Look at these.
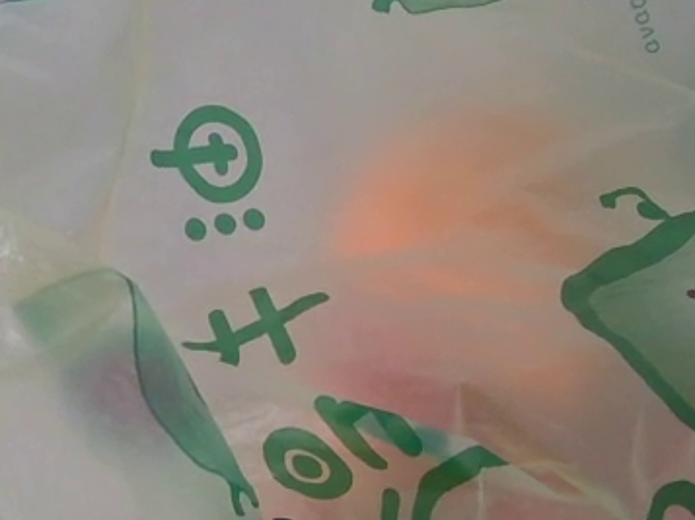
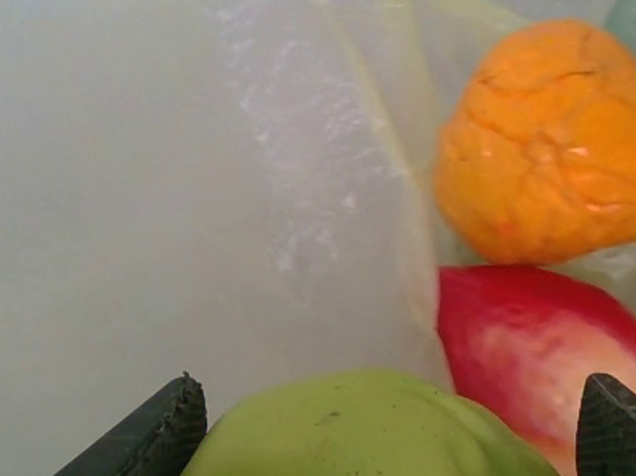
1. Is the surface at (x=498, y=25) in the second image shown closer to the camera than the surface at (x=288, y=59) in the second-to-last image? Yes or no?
No
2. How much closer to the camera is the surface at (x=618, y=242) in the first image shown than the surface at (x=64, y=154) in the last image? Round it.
0.04 metres
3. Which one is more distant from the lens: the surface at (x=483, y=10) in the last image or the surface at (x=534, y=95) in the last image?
The surface at (x=483, y=10) in the last image
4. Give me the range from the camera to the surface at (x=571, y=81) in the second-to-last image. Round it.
0.23 metres
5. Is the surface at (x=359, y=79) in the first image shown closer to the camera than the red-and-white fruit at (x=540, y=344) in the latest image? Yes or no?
No
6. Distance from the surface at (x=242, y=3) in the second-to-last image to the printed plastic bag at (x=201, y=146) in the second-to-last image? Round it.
0.04 metres
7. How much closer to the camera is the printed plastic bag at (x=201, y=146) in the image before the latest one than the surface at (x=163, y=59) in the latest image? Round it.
0.07 metres
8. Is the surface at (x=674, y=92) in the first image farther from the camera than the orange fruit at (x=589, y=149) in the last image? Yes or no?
Yes
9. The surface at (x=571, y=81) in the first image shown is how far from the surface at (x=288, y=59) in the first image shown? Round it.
0.08 metres
